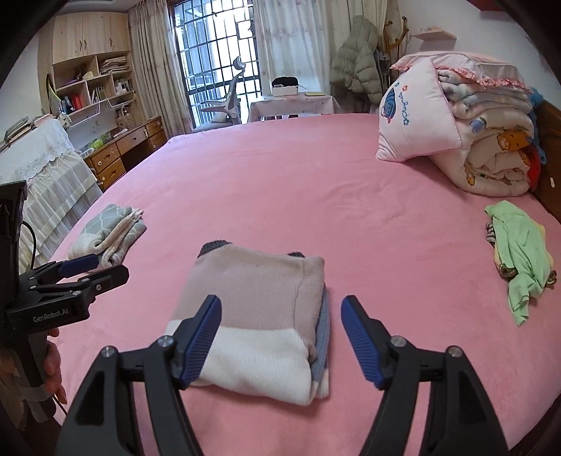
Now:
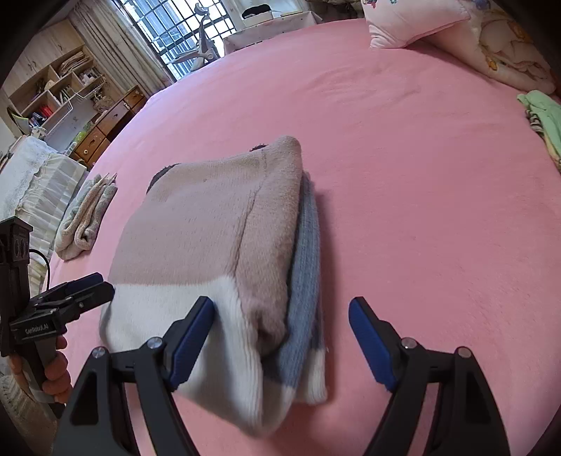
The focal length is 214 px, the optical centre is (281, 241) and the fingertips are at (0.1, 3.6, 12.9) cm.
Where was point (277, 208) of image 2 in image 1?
[312, 299]
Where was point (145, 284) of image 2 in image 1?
[226, 326]
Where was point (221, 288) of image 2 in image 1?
[290, 334]
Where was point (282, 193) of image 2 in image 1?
[315, 292]
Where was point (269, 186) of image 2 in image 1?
[307, 286]
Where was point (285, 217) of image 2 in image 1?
[316, 304]
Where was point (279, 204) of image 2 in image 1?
[313, 297]
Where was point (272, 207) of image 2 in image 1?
[310, 298]
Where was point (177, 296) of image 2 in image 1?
[255, 336]
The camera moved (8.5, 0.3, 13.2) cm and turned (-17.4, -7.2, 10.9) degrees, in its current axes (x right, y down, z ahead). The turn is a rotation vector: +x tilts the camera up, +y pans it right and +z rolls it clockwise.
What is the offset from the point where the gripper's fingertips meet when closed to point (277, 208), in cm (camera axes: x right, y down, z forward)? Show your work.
Same point in image 1: (312, 299)
Lens distortion: small
With the camera's turn undone = (312, 299) rotated by (17.4, 7.2, -10.9) degrees = (343, 224)
Disparity in x = 343 - 277 = 66 px
Pixels from centre = 343 - 281 = 62 px
Depth = (focal length * move right - pixels from centre * move ahead) / disparity = (214 * 8.5 - 62 * 13.2) / 66 = (1819 - 818.4) / 66 = 1000.6 / 66 = 15.2 cm
Right of the camera = (x - centre x) * depth / focal length = (277 - 281) * 15.2 / 214 = -0.3 cm
Down from the camera = (y - centre y) * depth / focal length = (208 - 241) * 15.2 / 214 = -2.3 cm
Offset = (right, down, depth) - fingertips = (-0.3, -2.3, 15.2) - (0.1, 3.6, 12.9) = (-0.4, -5.9, 2.3) cm
Between the fingers? no
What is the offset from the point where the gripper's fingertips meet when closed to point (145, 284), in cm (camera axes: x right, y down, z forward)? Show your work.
Same point in image 1: (226, 326)
Lens distortion: too large to triangulate
Estimated depth ~ 14.2 cm
Right of the camera ~ -10.7 cm
Down from the camera ~ 3.4 cm
Offset = (right, down, depth) - fingertips = (-10.7, 3.4, 14.2) - (0.1, 3.6, 12.9) = (-10.8, -0.2, 1.3) cm
Between the fingers? no
